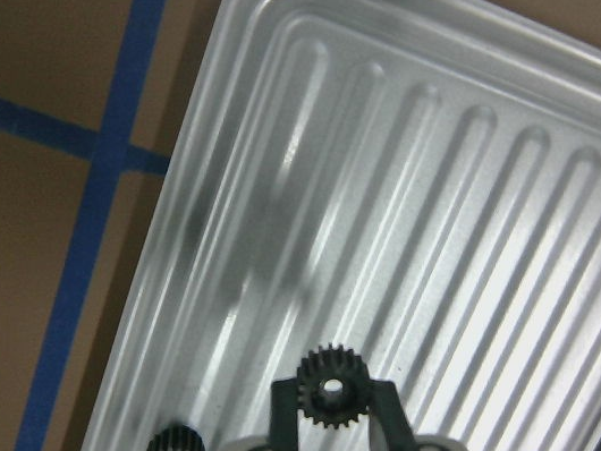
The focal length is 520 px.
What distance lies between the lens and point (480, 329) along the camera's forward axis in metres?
0.19

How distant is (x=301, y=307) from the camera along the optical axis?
187 mm

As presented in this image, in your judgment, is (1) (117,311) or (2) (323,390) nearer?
(2) (323,390)

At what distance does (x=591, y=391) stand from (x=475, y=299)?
6.1 cm

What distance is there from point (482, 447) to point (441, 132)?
0.402 feet

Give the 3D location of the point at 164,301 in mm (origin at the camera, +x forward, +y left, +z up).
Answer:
(184, 47, -27)

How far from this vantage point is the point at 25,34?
0.16 m

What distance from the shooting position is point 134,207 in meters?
0.18

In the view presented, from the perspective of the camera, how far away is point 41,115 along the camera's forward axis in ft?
0.56

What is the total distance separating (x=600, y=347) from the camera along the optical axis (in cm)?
19.7

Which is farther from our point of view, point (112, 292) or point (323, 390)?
point (112, 292)

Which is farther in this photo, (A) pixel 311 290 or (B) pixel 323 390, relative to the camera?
(A) pixel 311 290

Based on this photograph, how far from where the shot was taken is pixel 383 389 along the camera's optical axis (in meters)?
0.15

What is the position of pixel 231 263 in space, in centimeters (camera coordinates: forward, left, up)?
(18.2, 2.4, -1.3)

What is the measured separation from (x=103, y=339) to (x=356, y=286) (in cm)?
9.3

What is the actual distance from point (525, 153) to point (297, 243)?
0.08m

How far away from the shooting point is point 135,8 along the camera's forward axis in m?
0.16

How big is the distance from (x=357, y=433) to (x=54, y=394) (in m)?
0.11

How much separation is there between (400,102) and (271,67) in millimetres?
44

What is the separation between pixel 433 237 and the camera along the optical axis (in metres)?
0.18

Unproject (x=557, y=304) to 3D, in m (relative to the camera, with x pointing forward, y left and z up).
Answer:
(0.192, -0.094, -0.029)
